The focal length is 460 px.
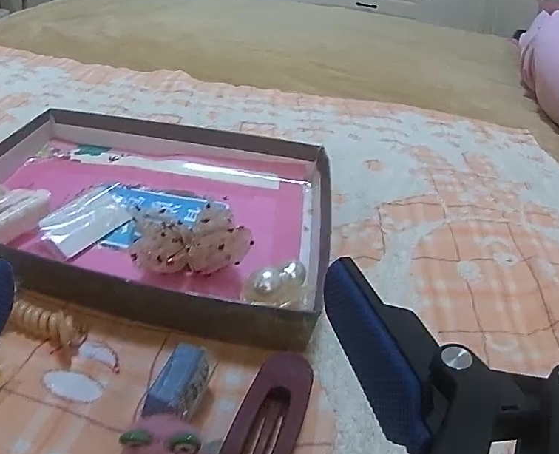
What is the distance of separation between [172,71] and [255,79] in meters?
0.137

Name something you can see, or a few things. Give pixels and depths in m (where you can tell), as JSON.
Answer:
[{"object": "small blue box", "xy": [179, 379], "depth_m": 0.219}, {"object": "shallow box", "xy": [310, 175]}, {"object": "coiled peach hair tie", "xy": [46, 319]}, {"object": "long maroon barrette", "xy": [259, 441], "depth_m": 0.209}]

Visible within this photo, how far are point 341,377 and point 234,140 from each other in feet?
0.880

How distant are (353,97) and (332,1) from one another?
2063 millimetres

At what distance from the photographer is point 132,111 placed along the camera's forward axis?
0.538 m

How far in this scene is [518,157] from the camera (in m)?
0.590

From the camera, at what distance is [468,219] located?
430 mm

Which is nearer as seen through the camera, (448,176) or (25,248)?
(25,248)

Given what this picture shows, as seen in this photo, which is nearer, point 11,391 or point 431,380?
point 431,380

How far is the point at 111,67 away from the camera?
681 millimetres

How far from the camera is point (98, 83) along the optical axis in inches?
23.89

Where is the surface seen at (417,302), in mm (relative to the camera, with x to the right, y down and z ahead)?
(106, 59, 331)

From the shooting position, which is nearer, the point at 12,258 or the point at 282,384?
the point at 282,384

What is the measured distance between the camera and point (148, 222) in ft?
1.086

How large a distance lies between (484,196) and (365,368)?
0.435 meters

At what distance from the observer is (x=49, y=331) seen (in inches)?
9.78

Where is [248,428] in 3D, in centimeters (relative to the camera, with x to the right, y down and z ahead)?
(-1.0, 10.1, 21.2)

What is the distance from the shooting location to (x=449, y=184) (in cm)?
48.3
